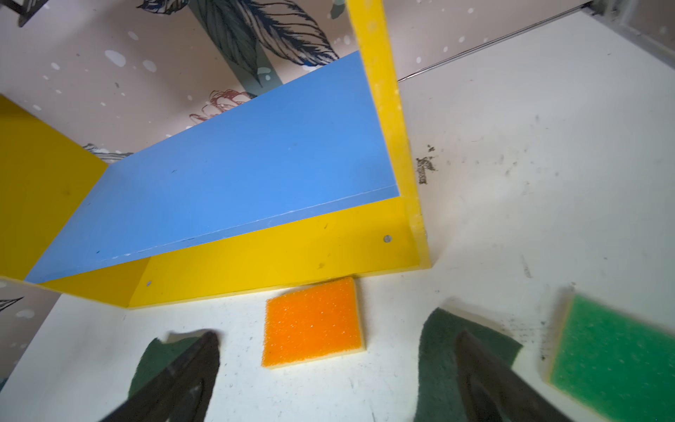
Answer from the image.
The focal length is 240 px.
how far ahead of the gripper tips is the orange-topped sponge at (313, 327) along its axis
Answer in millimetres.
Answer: 114
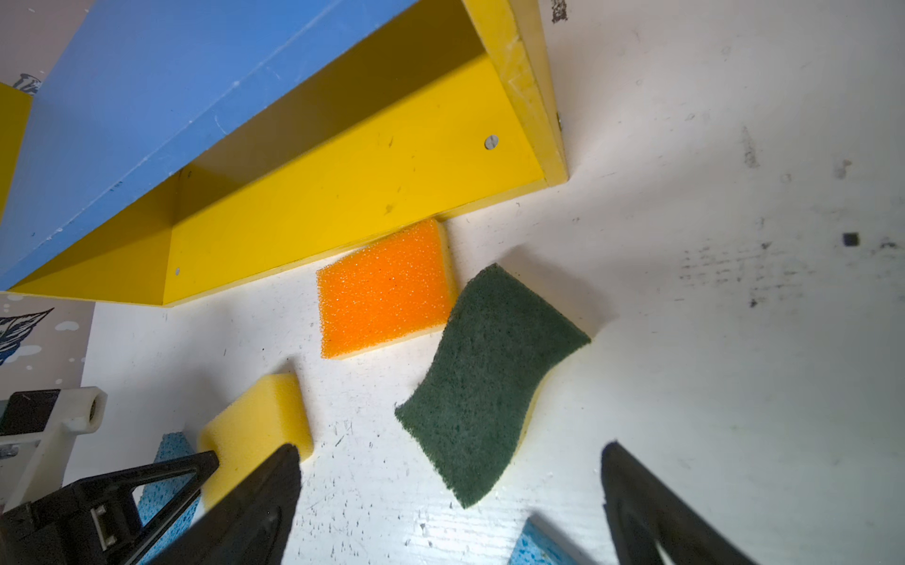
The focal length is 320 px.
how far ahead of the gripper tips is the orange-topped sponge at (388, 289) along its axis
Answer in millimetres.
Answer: 136
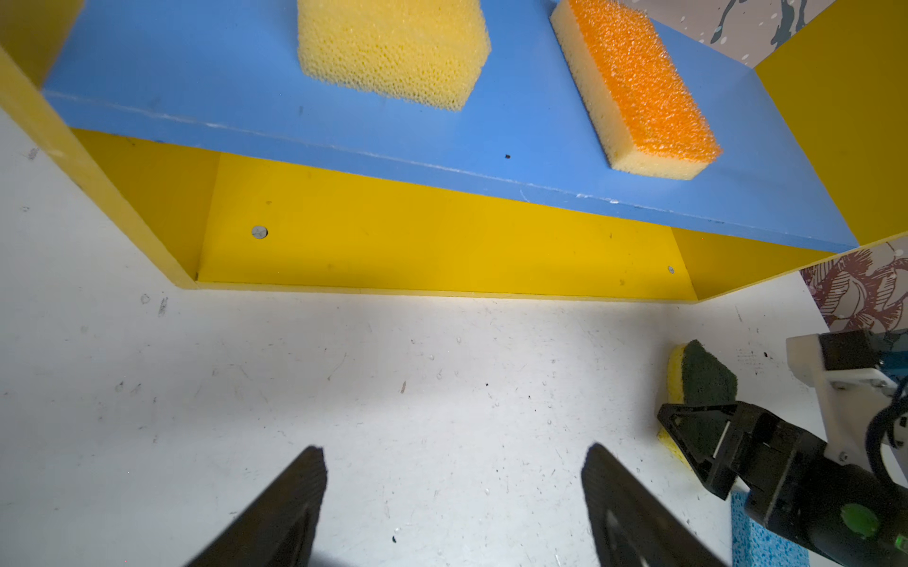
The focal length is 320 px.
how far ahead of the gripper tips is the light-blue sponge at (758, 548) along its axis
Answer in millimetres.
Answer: 85
